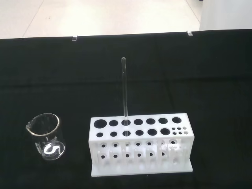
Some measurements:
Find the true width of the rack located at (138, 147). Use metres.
0.132

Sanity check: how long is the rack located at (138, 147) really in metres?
0.226

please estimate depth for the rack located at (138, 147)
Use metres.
0.561

